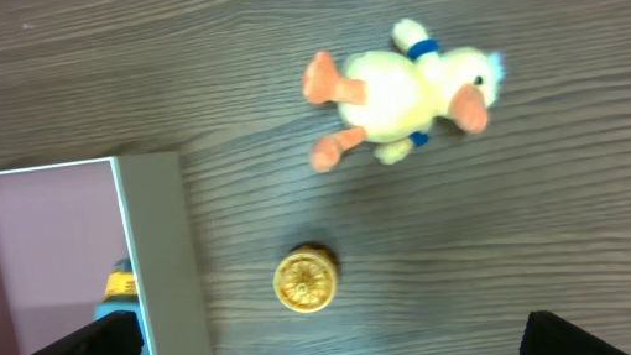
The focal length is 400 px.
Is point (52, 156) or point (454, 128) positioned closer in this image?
point (454, 128)

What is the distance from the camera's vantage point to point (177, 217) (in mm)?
328

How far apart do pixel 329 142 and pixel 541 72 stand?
181 mm

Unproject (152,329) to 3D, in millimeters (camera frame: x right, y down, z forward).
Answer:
(-109, 103, 270)

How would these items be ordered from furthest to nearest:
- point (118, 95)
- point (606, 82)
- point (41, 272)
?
point (41, 272)
point (118, 95)
point (606, 82)

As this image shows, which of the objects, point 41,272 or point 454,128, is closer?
point 454,128

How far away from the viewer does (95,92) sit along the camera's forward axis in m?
0.350

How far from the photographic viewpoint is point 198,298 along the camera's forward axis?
1.146 feet

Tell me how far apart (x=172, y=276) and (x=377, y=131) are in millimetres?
189

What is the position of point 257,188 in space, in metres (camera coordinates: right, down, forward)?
(-0.049, 0.010, 0.343)

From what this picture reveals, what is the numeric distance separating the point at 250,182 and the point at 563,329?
287 millimetres

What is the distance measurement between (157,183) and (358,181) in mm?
156

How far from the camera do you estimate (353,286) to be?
0.343m

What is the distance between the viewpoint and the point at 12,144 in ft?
1.194

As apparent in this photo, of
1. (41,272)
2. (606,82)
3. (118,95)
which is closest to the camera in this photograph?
(606,82)

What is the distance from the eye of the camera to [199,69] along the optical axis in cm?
33.8

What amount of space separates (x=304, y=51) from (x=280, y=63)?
0.88 inches

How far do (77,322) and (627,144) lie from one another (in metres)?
0.499

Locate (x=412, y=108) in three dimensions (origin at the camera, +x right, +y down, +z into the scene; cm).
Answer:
(6.5, -4.6, 26.8)

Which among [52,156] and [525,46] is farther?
[52,156]

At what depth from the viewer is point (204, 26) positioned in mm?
334

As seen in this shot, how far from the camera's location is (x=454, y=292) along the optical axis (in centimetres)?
33.3

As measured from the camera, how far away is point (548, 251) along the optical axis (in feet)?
1.054
